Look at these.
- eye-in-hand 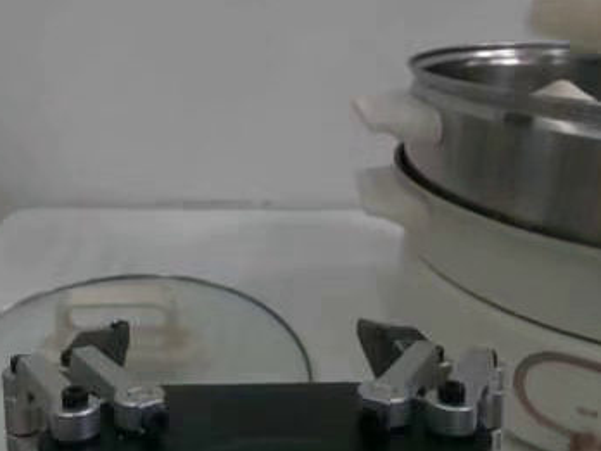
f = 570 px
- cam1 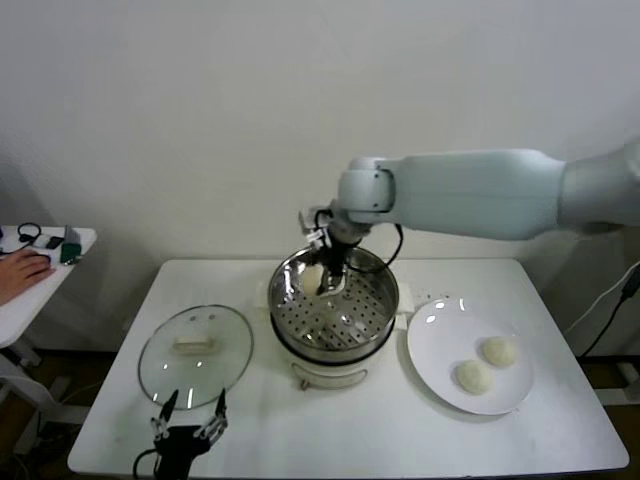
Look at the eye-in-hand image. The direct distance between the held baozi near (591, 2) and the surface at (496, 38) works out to 31.3 cm.
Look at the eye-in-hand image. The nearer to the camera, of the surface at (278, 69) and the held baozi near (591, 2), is the held baozi near (591, 2).
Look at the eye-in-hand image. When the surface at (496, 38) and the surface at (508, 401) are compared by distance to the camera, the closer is the surface at (508, 401).
